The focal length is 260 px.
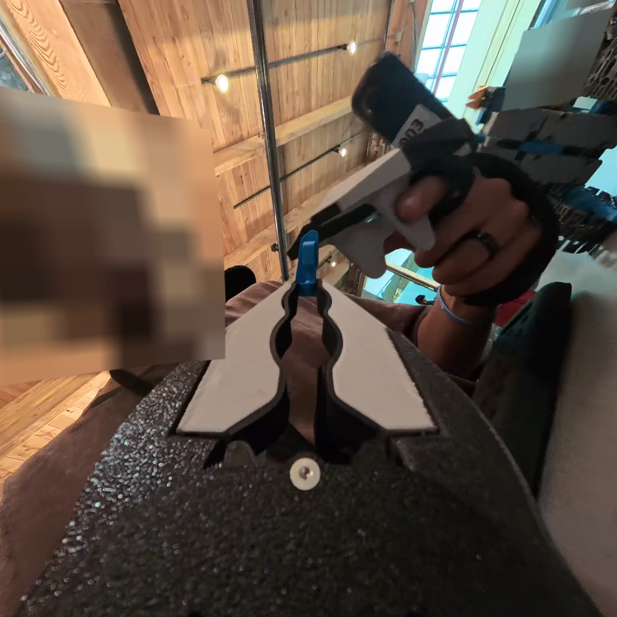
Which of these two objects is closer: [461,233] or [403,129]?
[461,233]

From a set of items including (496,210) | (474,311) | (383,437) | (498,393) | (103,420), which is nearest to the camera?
(383,437)

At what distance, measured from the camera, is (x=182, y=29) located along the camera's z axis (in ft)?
6.896

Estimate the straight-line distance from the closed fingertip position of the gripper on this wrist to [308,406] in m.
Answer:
0.179

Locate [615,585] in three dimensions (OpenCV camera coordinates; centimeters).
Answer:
(10.7, 9.6, 9.0)

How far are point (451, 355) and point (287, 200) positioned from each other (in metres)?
4.335

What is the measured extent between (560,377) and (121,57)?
2773 mm

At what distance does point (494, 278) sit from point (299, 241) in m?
0.149

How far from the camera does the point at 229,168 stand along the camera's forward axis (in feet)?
9.234

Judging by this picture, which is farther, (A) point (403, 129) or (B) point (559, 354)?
(A) point (403, 129)

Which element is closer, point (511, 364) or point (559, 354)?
point (559, 354)

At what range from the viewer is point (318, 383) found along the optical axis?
0.297 m

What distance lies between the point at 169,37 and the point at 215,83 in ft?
1.572

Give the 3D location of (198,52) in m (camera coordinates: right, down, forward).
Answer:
(-0.966, -2.244, 2.266)

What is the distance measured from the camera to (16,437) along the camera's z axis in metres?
2.476

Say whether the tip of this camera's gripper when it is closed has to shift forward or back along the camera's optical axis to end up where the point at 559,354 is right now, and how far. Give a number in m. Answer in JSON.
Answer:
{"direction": "forward", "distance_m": 0.043}

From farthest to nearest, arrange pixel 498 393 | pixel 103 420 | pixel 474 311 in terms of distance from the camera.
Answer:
pixel 103 420 > pixel 474 311 > pixel 498 393

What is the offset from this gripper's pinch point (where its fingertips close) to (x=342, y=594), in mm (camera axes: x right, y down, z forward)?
(6, 57, -114)

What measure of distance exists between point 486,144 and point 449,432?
0.307 meters

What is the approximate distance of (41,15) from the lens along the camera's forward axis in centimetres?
122.6

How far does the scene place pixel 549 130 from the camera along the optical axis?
235mm

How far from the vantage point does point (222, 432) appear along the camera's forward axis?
0.207 ft

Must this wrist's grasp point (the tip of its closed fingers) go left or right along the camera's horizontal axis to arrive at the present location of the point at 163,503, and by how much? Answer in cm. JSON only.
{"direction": "left", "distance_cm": 2.6}

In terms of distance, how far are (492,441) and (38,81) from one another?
215.8cm

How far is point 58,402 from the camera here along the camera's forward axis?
271.6 cm

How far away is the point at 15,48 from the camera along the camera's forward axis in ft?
3.833

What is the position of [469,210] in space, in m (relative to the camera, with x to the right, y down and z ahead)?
(0.110, -0.066, 0.176)
